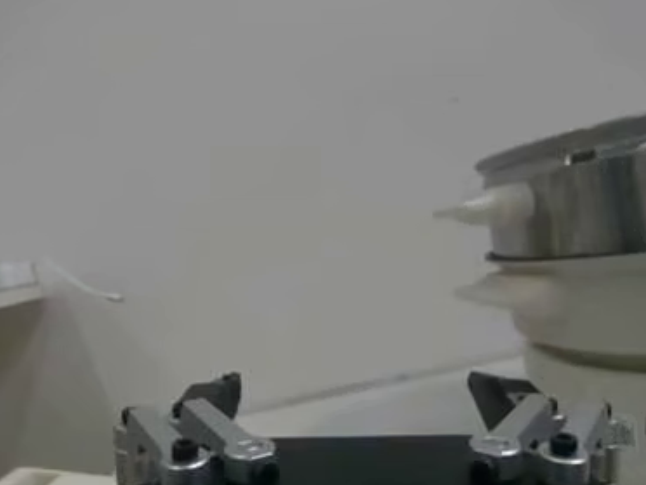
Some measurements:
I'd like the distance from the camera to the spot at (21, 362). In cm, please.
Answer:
Roughly 76.7 cm from the viewpoint.
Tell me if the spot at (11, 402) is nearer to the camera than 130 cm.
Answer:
Yes
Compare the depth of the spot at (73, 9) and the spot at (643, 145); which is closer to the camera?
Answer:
The spot at (643, 145) is closer to the camera.
